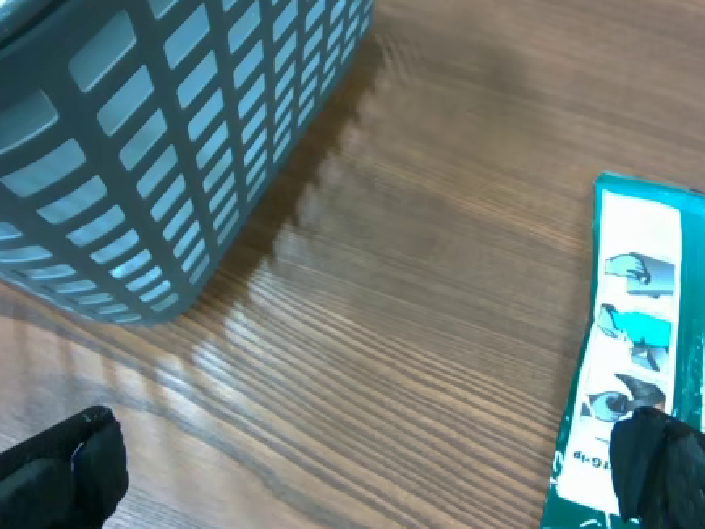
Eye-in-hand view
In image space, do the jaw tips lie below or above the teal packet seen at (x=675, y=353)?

below

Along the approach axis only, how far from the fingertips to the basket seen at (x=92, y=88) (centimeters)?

10 centimeters

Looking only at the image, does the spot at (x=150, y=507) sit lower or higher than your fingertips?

lower

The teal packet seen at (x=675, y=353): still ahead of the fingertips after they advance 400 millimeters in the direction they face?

no

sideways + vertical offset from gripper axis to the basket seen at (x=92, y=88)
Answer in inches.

left: 3 inches and up: 2 inches

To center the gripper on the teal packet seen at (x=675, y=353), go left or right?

right

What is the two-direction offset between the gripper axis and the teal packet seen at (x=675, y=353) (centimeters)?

right: 21 centimeters and down: 15 centimeters

